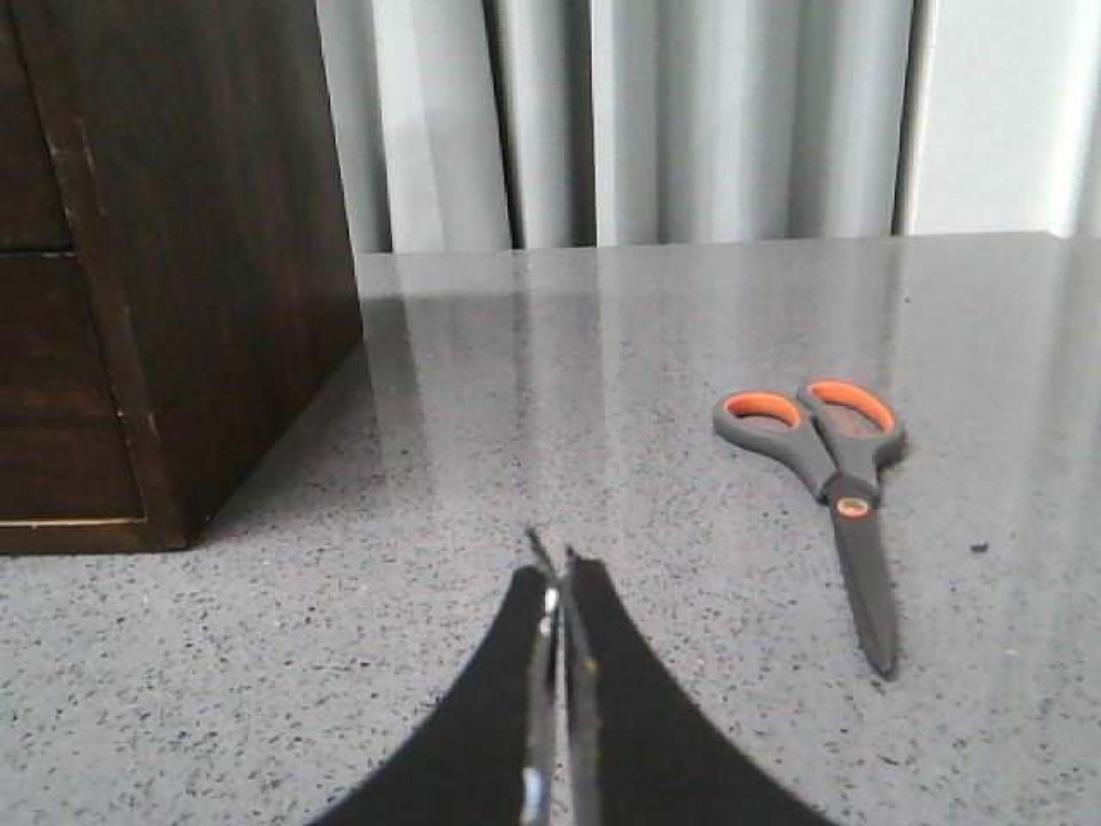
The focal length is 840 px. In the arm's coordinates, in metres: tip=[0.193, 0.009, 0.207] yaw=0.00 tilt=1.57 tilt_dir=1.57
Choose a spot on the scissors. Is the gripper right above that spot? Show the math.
Scissors: at (838, 491)
Going straight down, the gripper lands: below the image
Error right in the image: about 0.101 m
Error up in the image: about 0.182 m
Image right, in the arm's axes = (cos(yaw), sin(yaw)) = (cos(0.00), sin(0.00)) = (1.000, 0.000)
Image up, in the arm's axes = (-sin(yaw), cos(yaw)) = (0.000, 1.000)
Move = error right * image right + error up * image up = 0.101 * (1.000, 0.000) + 0.182 * (0.000, 1.000) = (0.101, 0.182) m
Goal = tip + move = (0.193, 0.009) + (0.101, 0.182) = (0.294, 0.191) m
Distance to move = sqrt(0.101^2 + 0.182^2) = 0.208 m
Lined up (within 0.02 m)? 0.208 >= 0.02, so no
